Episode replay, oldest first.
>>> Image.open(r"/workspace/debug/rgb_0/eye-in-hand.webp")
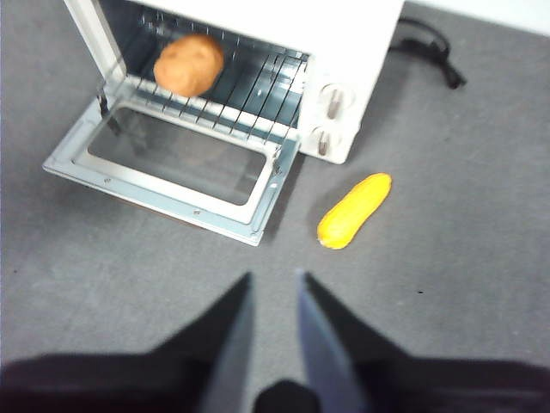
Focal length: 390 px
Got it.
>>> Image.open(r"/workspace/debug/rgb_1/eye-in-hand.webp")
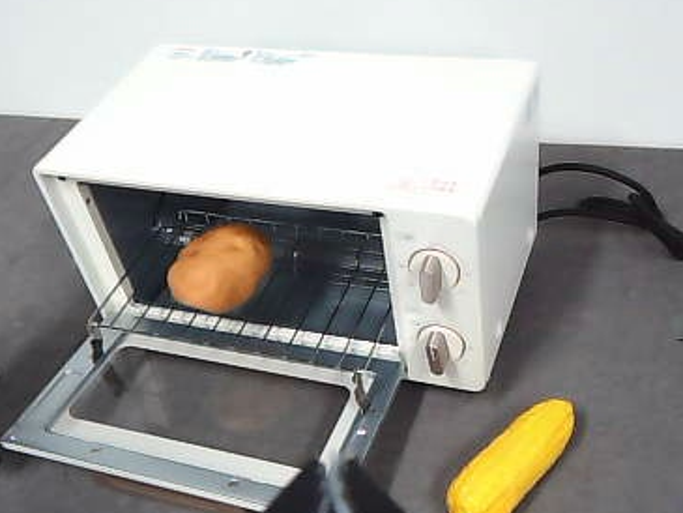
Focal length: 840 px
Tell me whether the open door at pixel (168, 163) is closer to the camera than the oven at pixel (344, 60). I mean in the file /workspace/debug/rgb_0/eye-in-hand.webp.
No.
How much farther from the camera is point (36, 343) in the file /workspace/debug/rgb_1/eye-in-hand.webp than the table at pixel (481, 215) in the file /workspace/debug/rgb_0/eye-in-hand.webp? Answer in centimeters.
27.1
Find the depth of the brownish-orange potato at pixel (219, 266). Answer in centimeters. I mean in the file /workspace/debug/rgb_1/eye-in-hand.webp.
66.6
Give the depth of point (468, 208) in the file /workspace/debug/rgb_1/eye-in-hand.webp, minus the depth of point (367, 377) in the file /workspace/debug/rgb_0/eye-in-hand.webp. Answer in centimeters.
49.0
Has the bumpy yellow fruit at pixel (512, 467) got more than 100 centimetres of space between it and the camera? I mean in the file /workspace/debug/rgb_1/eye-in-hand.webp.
No.
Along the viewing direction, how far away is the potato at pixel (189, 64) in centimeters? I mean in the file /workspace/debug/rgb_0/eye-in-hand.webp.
45.6
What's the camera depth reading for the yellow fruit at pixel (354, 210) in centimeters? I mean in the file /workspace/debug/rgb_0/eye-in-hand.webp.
49.1
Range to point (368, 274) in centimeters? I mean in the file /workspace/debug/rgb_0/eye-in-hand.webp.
49.9
